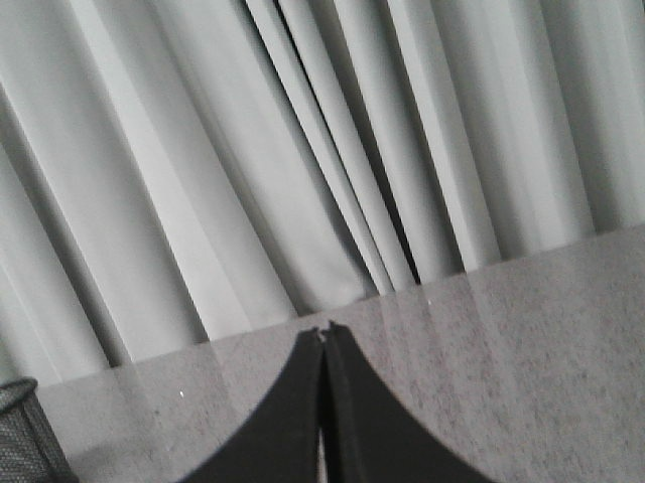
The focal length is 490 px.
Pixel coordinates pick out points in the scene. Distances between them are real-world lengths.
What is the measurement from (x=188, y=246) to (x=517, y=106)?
444mm

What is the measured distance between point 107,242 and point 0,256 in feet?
0.50

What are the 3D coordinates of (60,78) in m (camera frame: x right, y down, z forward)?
(-0.332, -0.191, 0.623)

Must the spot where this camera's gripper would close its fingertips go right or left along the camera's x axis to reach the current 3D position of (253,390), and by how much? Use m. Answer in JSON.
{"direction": "left", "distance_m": 0.072}

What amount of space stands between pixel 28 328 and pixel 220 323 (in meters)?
0.28

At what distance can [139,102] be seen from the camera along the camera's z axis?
0.60 m

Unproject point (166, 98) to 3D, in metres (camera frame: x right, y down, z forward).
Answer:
(-0.196, -0.164, 0.610)

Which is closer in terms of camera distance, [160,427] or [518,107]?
[160,427]

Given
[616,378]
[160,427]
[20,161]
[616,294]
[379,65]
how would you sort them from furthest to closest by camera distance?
[20,161]
[379,65]
[160,427]
[616,294]
[616,378]

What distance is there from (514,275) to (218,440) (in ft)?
1.14

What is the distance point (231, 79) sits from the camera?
0.60 meters

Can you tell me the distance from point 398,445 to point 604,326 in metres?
0.38

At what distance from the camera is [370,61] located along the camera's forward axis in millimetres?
581

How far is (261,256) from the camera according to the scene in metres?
0.65

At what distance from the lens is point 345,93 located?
612 millimetres

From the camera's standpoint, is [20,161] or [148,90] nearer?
[148,90]

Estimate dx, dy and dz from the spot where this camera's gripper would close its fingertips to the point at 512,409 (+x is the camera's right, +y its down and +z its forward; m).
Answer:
(0.122, 0.086, 0.211)

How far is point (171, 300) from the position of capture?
2.213ft

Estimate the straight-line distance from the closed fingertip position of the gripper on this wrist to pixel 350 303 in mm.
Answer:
547

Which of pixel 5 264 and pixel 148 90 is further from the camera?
pixel 5 264

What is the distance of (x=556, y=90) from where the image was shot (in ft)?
1.91

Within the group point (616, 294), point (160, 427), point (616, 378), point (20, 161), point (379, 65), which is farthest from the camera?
point (20, 161)

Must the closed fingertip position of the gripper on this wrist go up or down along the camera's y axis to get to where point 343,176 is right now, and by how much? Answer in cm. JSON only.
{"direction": "up", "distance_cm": 10.0}

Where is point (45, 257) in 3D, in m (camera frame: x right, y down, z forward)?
(-0.383, 0.036, 0.680)

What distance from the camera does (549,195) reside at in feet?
1.99

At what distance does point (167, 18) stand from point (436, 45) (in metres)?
0.33

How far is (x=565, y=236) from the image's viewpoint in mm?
609
